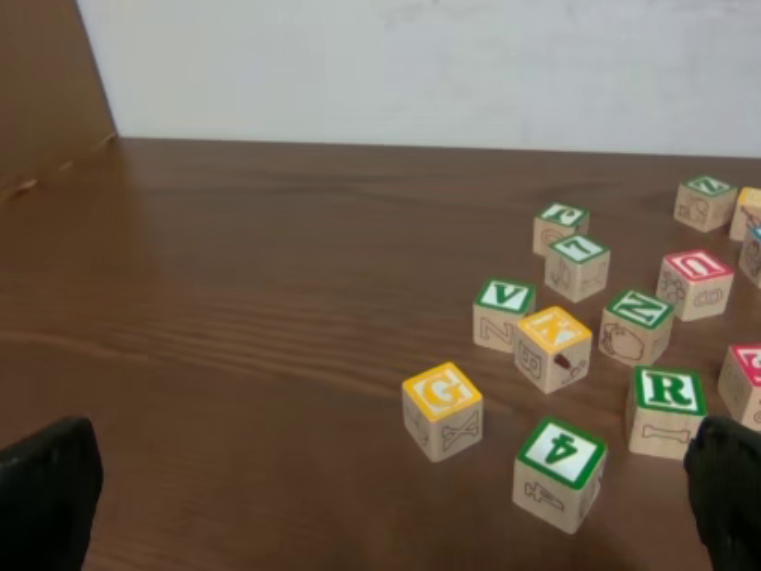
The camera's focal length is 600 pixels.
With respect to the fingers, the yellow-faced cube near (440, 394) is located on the right.
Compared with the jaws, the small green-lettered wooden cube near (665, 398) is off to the right.
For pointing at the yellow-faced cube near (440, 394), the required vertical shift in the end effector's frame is down.
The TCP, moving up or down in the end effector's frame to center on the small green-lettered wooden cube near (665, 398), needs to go 117 mm down.
